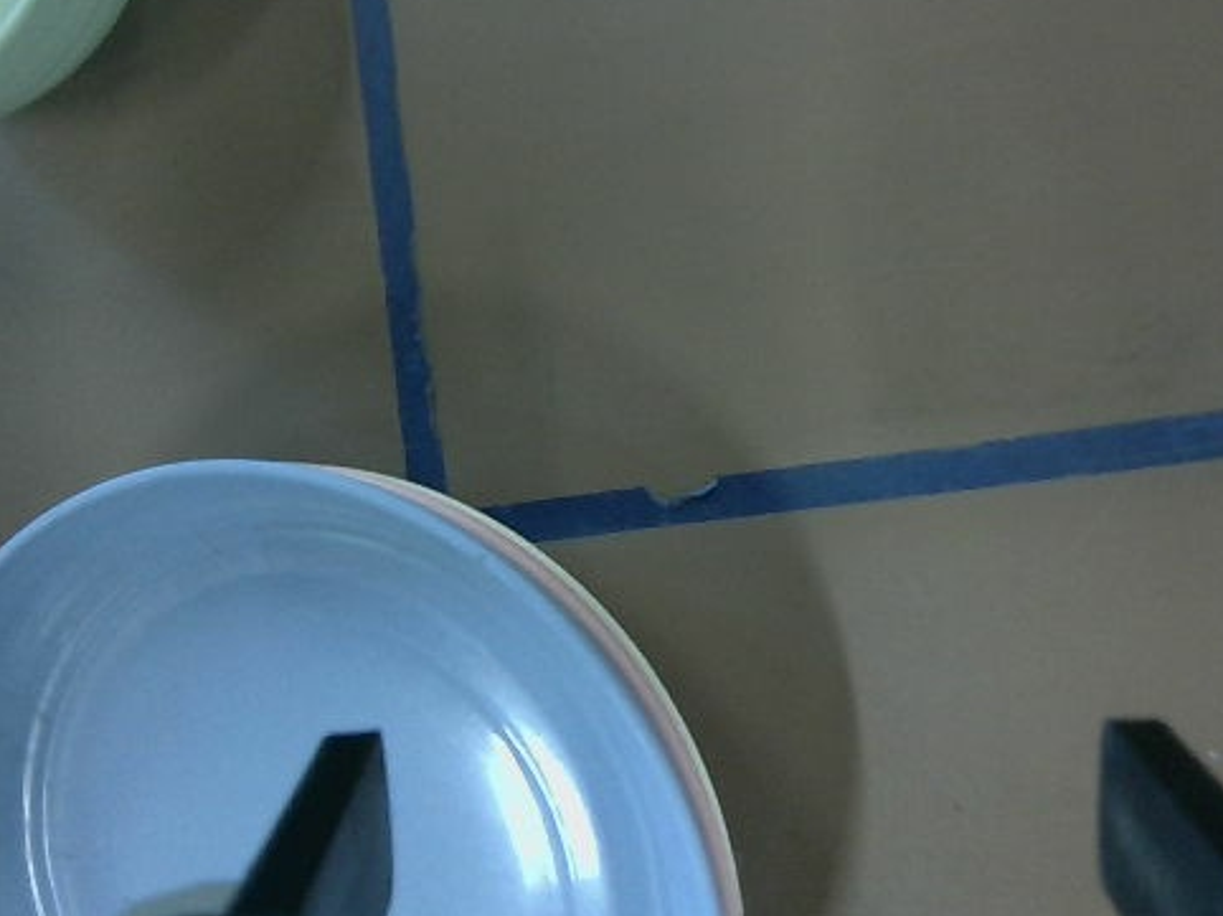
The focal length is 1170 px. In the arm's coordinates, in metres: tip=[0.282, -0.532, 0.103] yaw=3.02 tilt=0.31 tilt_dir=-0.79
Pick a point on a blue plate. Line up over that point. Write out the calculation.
Blue plate: pixel (133, 681)
Going straight down, the gripper lands at: (823, 634)
Gap right in the image ≈ -0.171 m
Gap up in the image ≈ -0.014 m
Image right, in the arm's axes = (cos(yaw), sin(yaw)) = (cos(3.02), sin(3.02)) = (-0.993, 0.121)
Image up, in the arm's axes = (-sin(yaw), cos(yaw)) = (-0.121, -0.993)
Move = gap right × image right + gap up × image up = -0.171 × (-0.993, 0.121) + (-0.014) × (-0.121, -0.993) = (0.171, -0.007) m
Target = tip + move = (0.282, -0.532) + (0.171, -0.007) = (0.453, -0.539) m
Length of the move = √(0.171² + (-0.007)²) = 0.171 m
Already lined up (within 0.02 m)? 0.171 ≥ 0.02, so no
